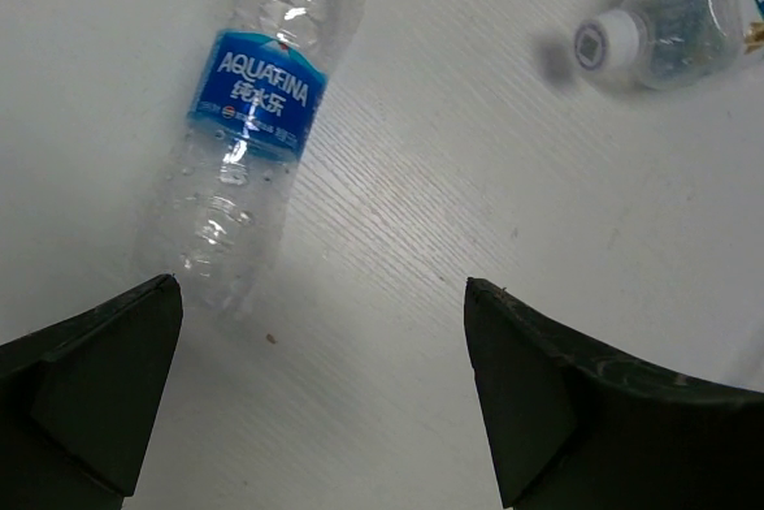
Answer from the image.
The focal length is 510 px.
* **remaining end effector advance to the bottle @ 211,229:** 6 centimetres.
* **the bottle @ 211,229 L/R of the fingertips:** Left.
